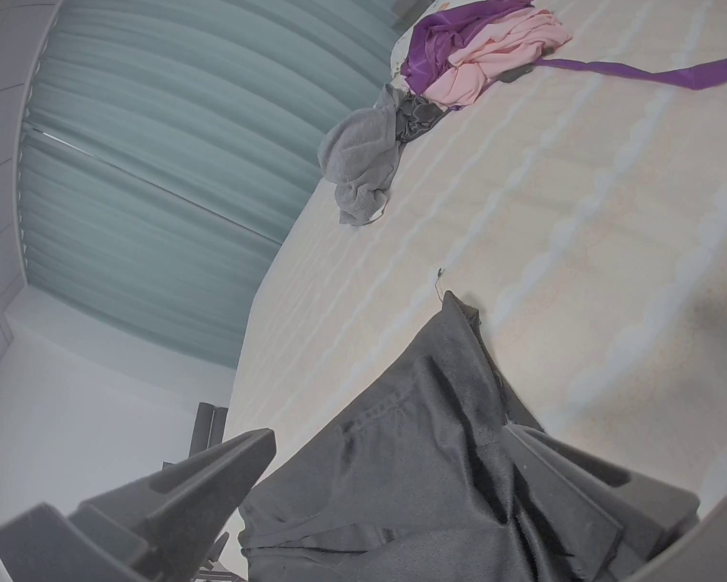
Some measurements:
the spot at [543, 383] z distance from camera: 111 mm
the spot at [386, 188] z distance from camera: 411 mm
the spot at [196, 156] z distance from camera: 1275 mm
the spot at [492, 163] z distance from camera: 215 mm
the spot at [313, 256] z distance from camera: 640 mm
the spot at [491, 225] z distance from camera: 189 mm
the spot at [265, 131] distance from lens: 1278 mm
